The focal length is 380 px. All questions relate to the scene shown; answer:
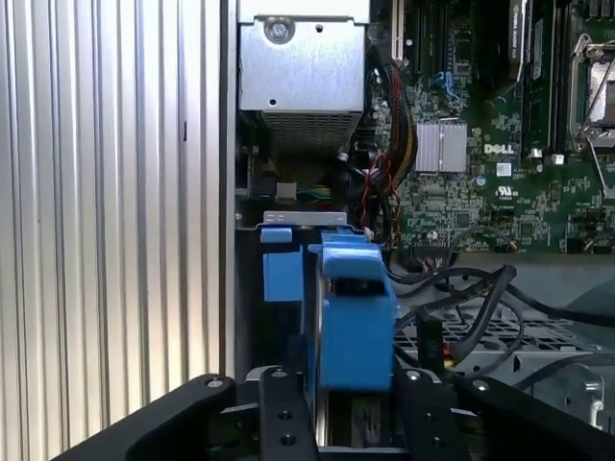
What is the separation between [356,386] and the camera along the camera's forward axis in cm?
11.3

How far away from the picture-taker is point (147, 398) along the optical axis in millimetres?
360

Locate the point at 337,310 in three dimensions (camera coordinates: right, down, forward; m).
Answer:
(0.009, 0.022, 0.113)

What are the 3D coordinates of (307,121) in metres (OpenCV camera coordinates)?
(0.001, -0.062, 0.208)

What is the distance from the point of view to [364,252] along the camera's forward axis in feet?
0.379

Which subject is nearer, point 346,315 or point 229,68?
point 346,315

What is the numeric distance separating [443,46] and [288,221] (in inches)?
9.33

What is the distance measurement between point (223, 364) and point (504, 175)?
0.939 ft

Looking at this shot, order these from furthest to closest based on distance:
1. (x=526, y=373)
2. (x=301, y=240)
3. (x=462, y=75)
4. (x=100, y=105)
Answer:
(x=100, y=105)
(x=462, y=75)
(x=526, y=373)
(x=301, y=240)

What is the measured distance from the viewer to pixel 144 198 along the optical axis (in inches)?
14.05

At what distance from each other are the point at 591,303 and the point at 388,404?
25.7 centimetres

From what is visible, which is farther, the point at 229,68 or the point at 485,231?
the point at 485,231

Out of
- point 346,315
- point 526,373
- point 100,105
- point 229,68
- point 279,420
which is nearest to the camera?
point 279,420

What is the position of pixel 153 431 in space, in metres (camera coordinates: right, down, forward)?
(-0.035, 0.045, 0.086)

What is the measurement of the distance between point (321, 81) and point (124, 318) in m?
0.292

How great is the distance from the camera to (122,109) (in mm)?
353

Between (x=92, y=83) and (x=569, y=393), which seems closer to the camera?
(x=569, y=393)

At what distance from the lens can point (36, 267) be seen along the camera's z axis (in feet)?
1.164

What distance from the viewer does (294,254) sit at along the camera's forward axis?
0.202m

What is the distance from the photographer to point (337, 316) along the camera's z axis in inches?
4.45

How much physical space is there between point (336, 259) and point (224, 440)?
0.059 metres

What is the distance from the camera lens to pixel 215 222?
361mm

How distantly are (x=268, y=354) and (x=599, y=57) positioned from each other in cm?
38.4
